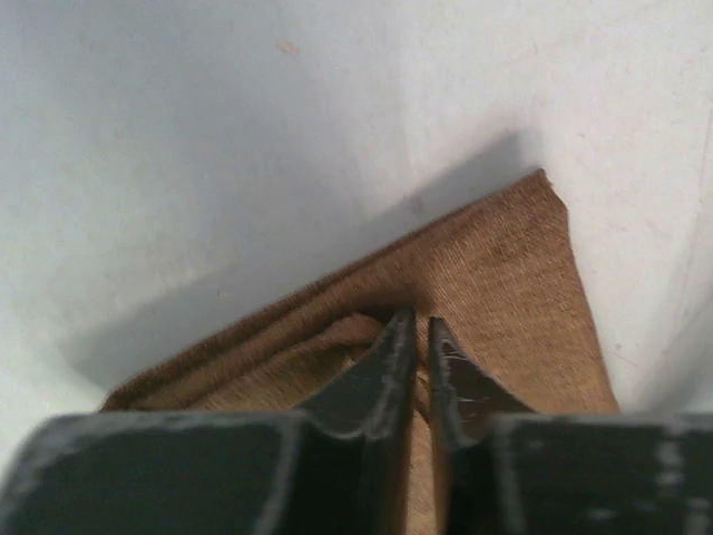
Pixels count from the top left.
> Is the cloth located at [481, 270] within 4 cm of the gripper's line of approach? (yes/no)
Yes
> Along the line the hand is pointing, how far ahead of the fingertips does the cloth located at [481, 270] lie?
About 1.6 cm.
